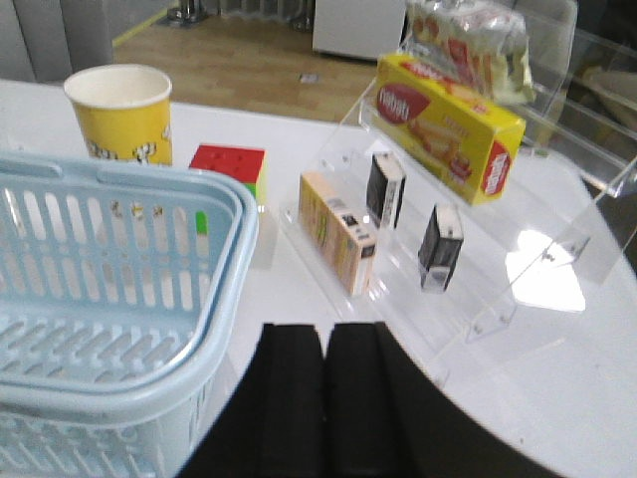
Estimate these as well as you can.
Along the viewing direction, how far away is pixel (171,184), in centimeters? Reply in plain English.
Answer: I'd say 42.3 centimeters.
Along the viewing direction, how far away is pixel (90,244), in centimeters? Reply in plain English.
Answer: I'd say 46.4 centimeters.
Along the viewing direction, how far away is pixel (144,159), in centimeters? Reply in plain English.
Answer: I'd say 59.3 centimeters.
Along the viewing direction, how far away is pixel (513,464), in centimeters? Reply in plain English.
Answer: I'd say 7.0 centimeters.
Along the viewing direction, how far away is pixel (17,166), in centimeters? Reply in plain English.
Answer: I'd say 42.2 centimeters.
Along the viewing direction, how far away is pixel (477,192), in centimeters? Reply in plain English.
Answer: I'd say 47.8 centimeters.
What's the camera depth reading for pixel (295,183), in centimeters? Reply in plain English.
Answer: The camera is 75.3 centimeters from pixel (295,183).
